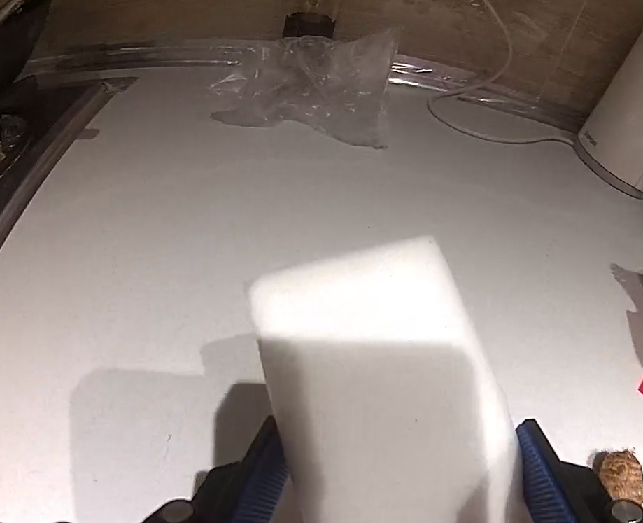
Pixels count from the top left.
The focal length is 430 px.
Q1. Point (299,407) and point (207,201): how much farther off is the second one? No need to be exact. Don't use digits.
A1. Twenty-five centimetres.

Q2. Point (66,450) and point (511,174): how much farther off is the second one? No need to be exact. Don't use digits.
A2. Twenty-five centimetres.

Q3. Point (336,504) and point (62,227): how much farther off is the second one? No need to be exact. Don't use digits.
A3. Twenty-three centimetres.

